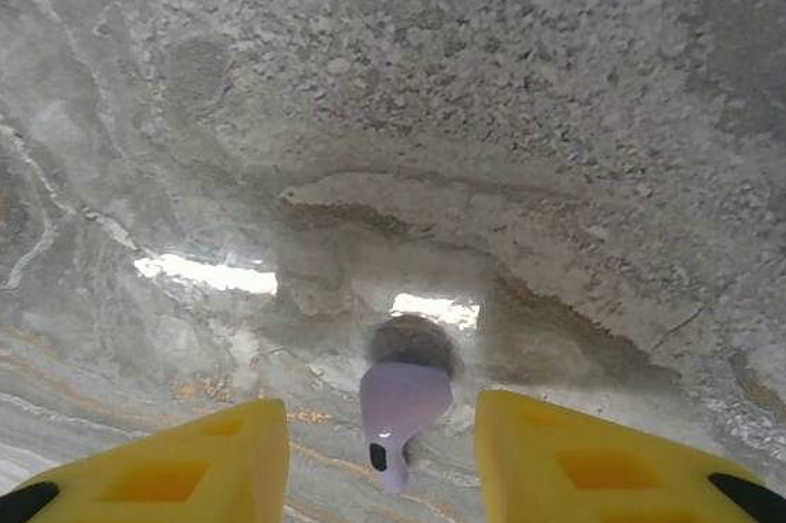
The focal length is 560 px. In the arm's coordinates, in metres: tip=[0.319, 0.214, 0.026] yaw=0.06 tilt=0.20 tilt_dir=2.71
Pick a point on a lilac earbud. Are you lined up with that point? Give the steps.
Lilac earbud: at (406, 397)
Where the gripper would land: (386, 399)
Error right in the image ≈ 0.004 m
Error up in the image ≈ 0.000 m
Image right, in the arm's axes = (cos(yaw), sin(yaw)) = (cos(0.06), sin(0.06)) = (0.998, 0.060)
Image up, in the arm's axes = (-sin(yaw), cos(yaw)) = (-0.060, 0.998)
Move = error right · image right + error up · image up = 0.004 · (0.998, 0.060) + 0.000 · (-0.060, 0.998) = (0.004, 0.000) m
Target = tip + move = (0.319, 0.214) + (0.004, 0.000) = (0.323, 0.214) m
Length of the move = √(0.004² + 0.000²) = 0.004 m
Lined up (within 0.02 m)? 0.004 < 0.02, so yes
